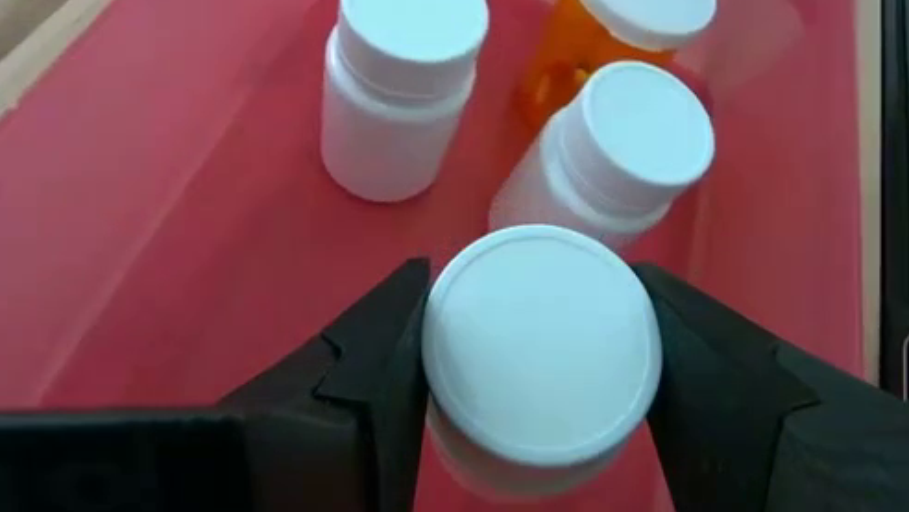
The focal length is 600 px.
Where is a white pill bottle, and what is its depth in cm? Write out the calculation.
Position in the image: (540, 342)
Edge pixels: (424, 362), (662, 362)
Apparent size = 662 − 424 = 238 px
Actual size ≈ 3.5 cm
Distance from the camera = focal length × actual size / apparent size = 600 × 3.5 / 238 = 8.8 cm
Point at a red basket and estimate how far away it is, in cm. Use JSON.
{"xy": [132, 222], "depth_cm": 17.0}
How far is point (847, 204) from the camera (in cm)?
16.0
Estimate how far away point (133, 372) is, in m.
0.157
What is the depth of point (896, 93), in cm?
29.4
